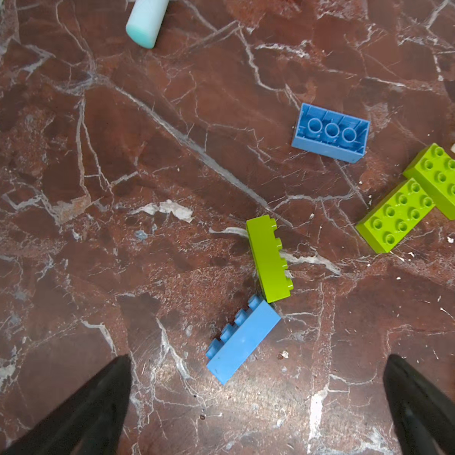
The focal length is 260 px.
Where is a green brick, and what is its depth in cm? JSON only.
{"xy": [268, 258], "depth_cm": 20.5}
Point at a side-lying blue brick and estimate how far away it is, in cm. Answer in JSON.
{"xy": [242, 340], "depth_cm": 19.6}
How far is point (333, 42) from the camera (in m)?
0.266
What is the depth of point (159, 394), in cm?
21.7
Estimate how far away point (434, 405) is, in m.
0.069
